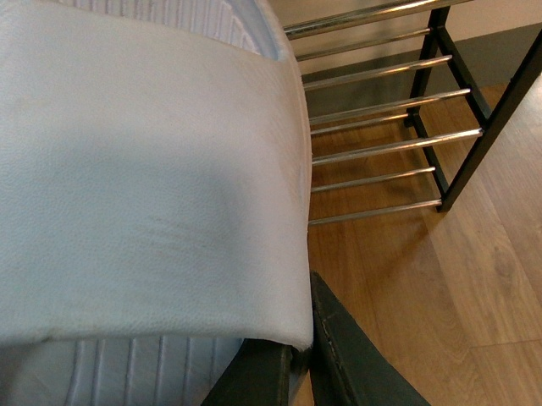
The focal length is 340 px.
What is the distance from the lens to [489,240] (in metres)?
0.519

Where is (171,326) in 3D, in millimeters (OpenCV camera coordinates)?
(-18, 21, 59)

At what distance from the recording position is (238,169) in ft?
0.235

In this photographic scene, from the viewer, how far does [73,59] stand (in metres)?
0.072

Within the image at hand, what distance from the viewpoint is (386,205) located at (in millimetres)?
578

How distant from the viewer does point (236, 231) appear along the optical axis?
0.068m

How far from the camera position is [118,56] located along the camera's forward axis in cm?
7.4

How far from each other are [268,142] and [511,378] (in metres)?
0.531

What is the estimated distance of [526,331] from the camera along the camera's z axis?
456 millimetres

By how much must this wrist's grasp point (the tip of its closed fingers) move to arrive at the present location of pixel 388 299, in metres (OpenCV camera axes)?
(0.167, 0.116, 0.404)

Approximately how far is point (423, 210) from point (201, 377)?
548 mm

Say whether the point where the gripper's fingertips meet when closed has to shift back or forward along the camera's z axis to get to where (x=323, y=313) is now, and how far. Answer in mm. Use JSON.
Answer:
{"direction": "back", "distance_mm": 26}

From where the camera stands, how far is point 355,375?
0.062m

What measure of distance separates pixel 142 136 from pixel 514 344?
559 millimetres

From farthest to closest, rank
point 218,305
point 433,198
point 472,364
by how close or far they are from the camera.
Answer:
1. point 433,198
2. point 472,364
3. point 218,305

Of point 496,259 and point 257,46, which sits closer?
point 257,46

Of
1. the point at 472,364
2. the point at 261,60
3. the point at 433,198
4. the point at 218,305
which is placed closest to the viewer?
the point at 218,305

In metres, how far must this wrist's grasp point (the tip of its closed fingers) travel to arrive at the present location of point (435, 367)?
0.457

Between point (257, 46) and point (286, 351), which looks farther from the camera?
point (257, 46)

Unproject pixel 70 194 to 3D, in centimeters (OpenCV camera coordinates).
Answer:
(-3.8, -0.2, 6.3)

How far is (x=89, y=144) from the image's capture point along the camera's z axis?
66mm

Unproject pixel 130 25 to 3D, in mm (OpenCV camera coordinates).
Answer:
(-33, -43, 79)

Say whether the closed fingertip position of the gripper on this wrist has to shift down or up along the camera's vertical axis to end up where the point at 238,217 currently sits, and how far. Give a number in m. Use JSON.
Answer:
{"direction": "up", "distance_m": 0.020}

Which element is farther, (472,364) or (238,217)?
(472,364)

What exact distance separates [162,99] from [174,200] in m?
0.023

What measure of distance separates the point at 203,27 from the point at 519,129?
2.203 feet

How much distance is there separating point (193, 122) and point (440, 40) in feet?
1.755
